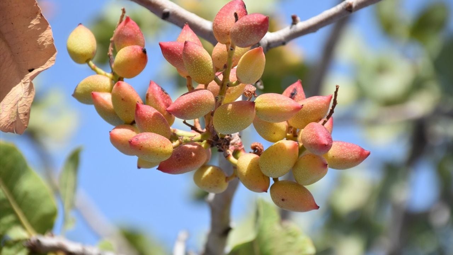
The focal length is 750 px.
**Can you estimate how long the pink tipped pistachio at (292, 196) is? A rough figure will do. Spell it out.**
Two centimetres.

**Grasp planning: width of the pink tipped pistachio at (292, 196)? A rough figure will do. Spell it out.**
One centimetre.

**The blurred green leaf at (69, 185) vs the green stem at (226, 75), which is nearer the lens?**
The green stem.

